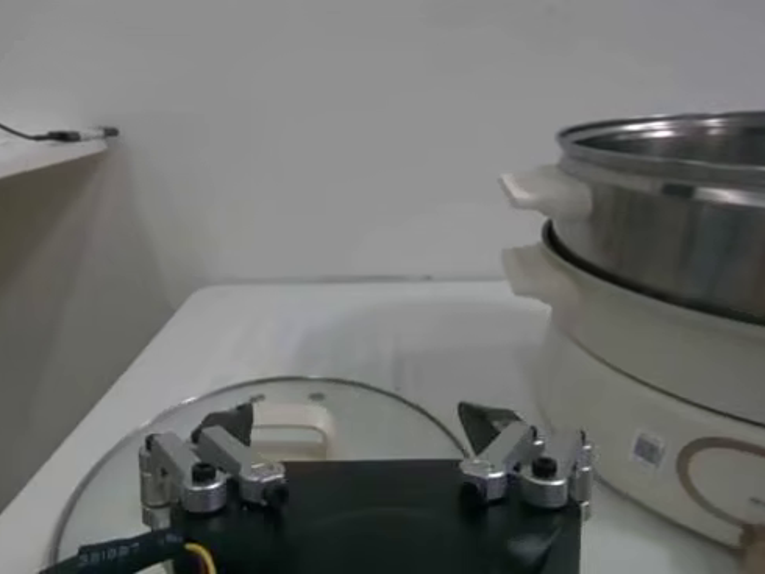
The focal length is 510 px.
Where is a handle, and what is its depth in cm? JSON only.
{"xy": [542, 191], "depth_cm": 32.3}
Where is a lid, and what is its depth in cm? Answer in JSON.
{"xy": [373, 425], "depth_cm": 41.6}
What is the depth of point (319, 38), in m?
0.604
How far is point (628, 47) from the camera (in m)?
0.575
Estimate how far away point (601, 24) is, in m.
0.568
